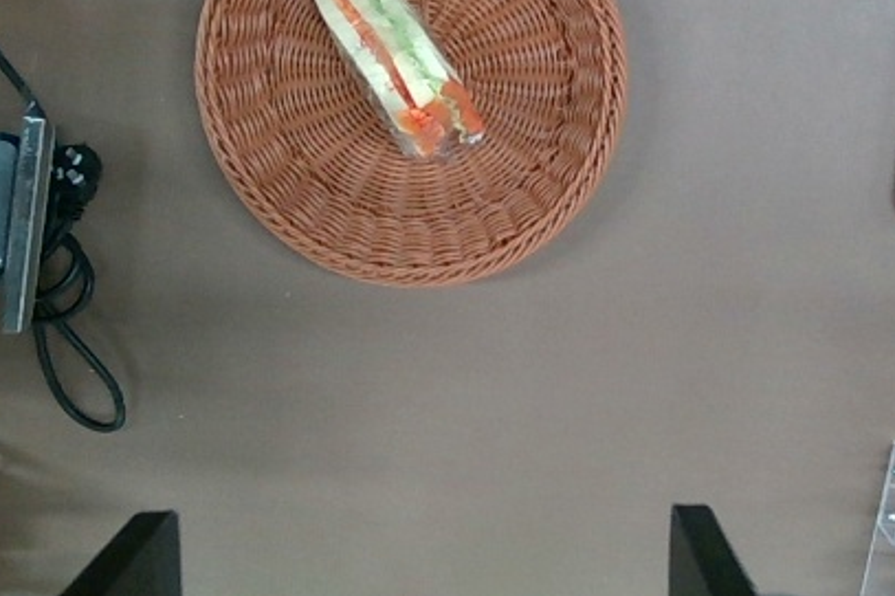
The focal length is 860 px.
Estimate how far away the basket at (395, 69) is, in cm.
58.1
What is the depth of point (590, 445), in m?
0.67
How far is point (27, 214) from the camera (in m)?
0.53
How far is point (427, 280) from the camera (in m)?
0.60
